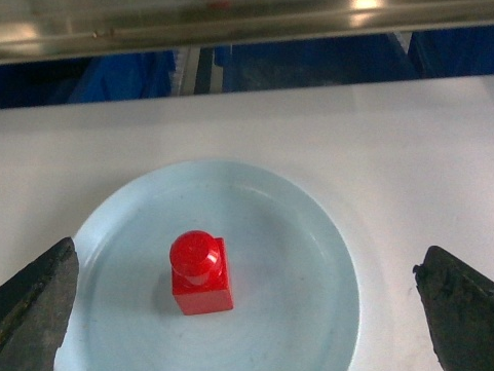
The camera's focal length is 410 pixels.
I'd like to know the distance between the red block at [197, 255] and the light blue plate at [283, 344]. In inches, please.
3.1 inches
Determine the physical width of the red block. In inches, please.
1.3 inches
